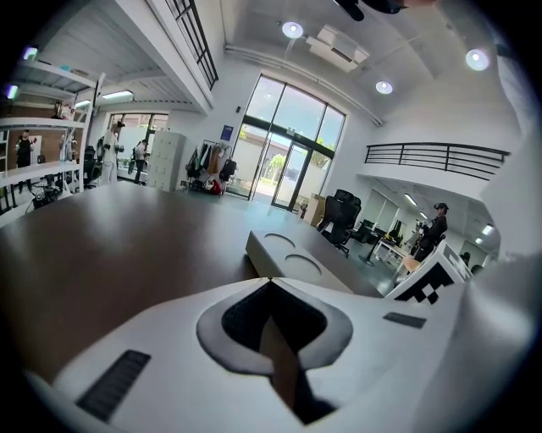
Which one is less deep in the scene, the box at pixel (291, 259) or the surface at (358, 204)?
=> The box at pixel (291, 259)
Please report the distance between the lens and the surface at (252, 200). In metres, please.
=> ~4.67m
which is deeper the surface at (232, 243) or the surface at (249, 185)
=> The surface at (249, 185)
I want to know how far the surface at (358, 204) is from the box at pixel (291, 259). In metres, please.
=> ~3.01m
is the surface at (287, 153) more distant from the lens than the surface at (373, 272)
=> Yes
Next, the distance between the surface at (339, 156) and the surface at (249, 185). In metres, please.
=> ~3.58m
